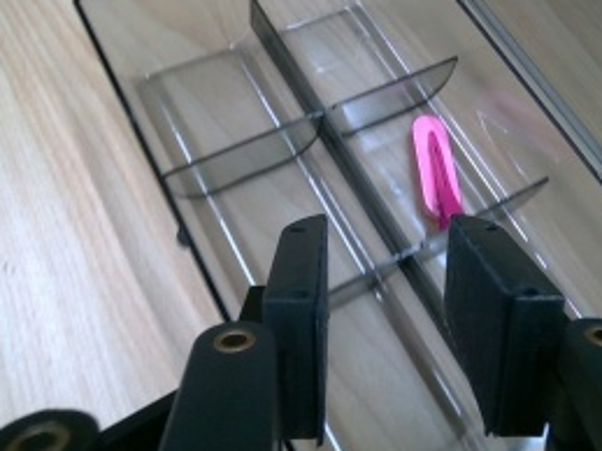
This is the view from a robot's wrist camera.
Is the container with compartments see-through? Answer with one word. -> Yes
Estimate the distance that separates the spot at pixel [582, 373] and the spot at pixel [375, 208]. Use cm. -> around 13.3cm
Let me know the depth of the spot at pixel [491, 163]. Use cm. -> around 19.7cm
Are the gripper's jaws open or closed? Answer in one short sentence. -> The gripper's jaws are open.
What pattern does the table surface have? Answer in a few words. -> Light wood grain
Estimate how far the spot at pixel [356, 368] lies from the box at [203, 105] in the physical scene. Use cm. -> around 11.8cm
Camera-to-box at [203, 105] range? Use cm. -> around 20.7cm
